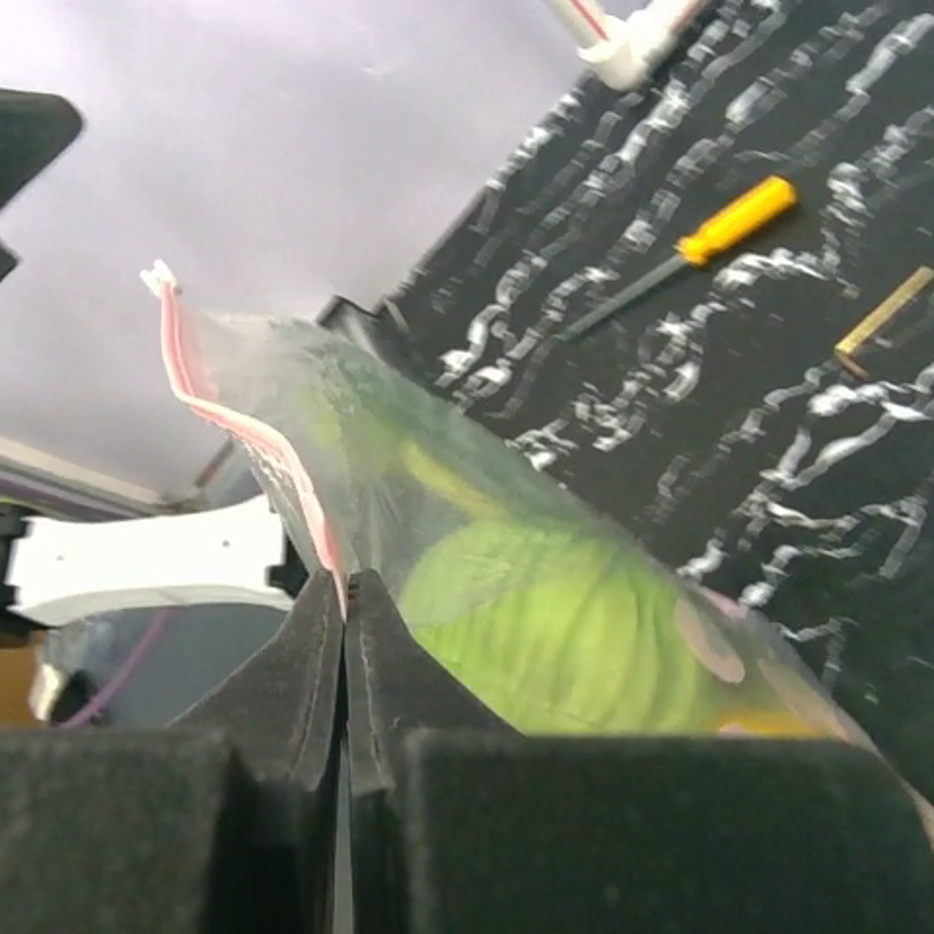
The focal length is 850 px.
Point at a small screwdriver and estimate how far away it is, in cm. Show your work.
Location: (769, 199)
Edges: (562, 339), (790, 184)
Apparent size = √((790 - 562)² + (339 - 184)²) = 276 px
True size ≈ 16.7 cm
Distance from the camera = focal length × true size / apparent size = 850 × 16.7 / 276 = 51.4 cm
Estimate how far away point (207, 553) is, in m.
0.513
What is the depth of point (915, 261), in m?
0.439
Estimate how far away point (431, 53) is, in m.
0.656
